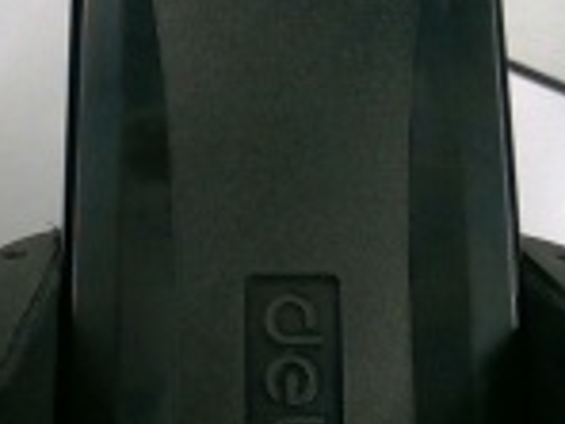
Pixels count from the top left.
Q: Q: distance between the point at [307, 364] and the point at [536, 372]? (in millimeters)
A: ~22mm
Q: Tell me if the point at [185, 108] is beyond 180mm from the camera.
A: No
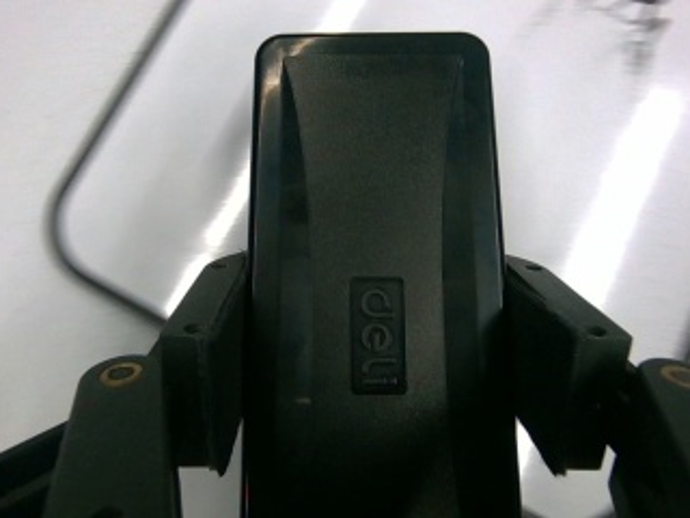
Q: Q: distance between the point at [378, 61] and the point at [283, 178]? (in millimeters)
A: ~29mm
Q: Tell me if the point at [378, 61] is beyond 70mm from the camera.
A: Yes
